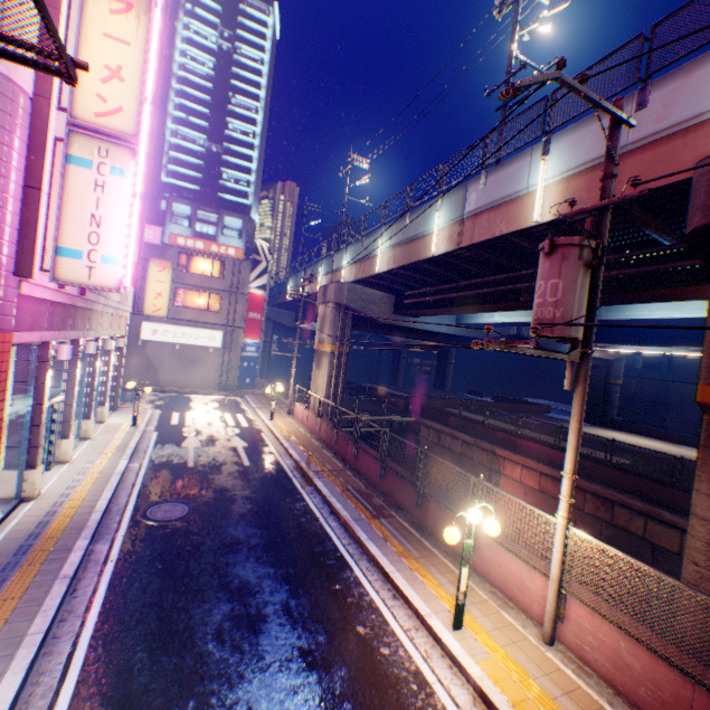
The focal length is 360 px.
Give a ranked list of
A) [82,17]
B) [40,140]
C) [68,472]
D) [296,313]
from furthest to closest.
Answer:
1. [296,313]
2. [68,472]
3. [82,17]
4. [40,140]

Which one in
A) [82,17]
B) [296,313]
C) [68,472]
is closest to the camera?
[82,17]

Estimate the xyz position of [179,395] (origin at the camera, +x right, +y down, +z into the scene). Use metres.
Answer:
(-13.78, 3.15, 28.05)

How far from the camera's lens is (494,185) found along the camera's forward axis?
40.5 ft

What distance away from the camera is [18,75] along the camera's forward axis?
653 cm

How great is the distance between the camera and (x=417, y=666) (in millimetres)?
6024

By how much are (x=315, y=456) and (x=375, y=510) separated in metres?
5.30

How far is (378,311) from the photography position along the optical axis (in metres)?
24.2

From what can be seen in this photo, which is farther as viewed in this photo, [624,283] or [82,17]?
[624,283]

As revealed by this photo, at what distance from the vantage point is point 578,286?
5.80 metres

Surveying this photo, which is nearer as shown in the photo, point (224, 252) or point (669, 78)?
point (669, 78)

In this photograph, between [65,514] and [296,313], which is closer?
[65,514]

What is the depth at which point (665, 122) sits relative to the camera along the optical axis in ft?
25.7

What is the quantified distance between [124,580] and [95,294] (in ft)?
30.4

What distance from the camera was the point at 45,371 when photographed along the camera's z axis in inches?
372

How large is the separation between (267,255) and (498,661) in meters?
34.0

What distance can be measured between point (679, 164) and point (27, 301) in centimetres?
1427

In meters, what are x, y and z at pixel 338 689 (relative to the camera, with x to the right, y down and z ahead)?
(-0.26, 5.10, 5.46)

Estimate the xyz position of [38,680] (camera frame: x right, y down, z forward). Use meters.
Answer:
(-4.47, 4.59, 5.04)

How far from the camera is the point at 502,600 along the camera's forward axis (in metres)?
7.61

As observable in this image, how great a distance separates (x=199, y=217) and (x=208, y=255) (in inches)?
1183

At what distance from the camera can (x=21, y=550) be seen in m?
7.43

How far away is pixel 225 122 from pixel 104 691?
67.6 m
